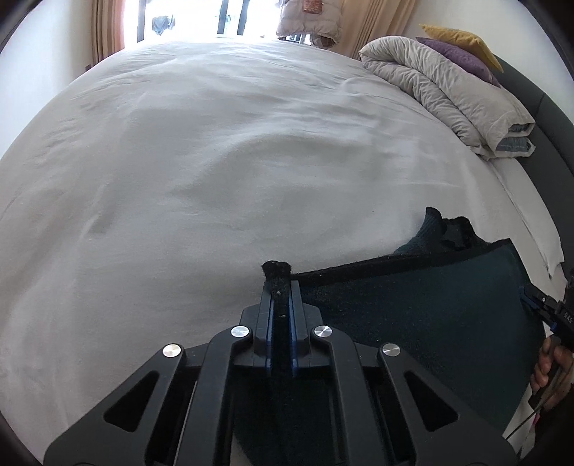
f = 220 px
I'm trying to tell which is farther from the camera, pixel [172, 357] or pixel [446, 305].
Pixel [446, 305], I'd say.
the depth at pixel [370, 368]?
6.6 centimeters from the camera.
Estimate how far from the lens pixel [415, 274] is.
17.8 centimeters.
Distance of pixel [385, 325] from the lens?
Pixel [385, 325] sits about 14.4 centimeters away.
